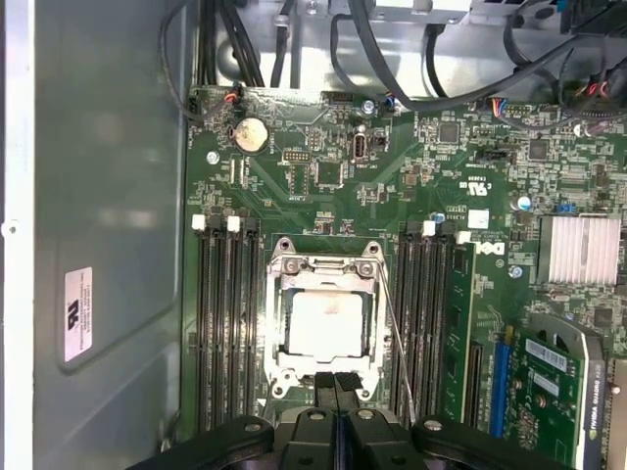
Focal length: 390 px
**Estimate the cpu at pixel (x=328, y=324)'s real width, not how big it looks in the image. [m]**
0.046m

